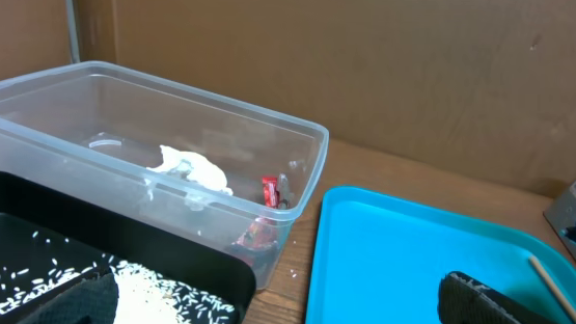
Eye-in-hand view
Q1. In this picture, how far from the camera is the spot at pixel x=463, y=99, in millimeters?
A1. 544 mm

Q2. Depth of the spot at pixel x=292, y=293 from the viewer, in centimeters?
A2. 30.2 cm

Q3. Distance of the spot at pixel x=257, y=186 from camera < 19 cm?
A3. No

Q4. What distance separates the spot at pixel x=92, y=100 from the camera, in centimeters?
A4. 43.1 cm

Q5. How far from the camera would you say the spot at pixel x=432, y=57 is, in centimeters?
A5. 52.6 cm

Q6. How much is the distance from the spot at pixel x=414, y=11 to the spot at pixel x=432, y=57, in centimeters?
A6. 7.4 cm

